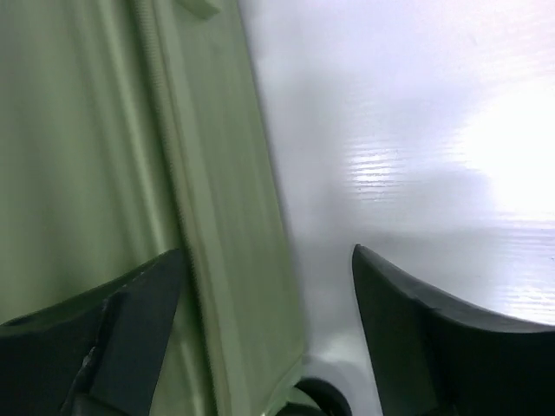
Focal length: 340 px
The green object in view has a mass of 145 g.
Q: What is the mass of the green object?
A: The green object has a mass of 145 g.
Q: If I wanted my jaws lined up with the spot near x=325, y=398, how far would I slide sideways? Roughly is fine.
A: Right: 4 cm.
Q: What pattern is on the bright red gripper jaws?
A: The jaws are black, not red.
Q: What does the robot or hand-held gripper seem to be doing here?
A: It seems to be reaching toward a green object lying on a pale surface, with its jaws open.
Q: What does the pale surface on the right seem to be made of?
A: It seems to be made of a smooth, glossy material, perhaps a laminate or coated panel.
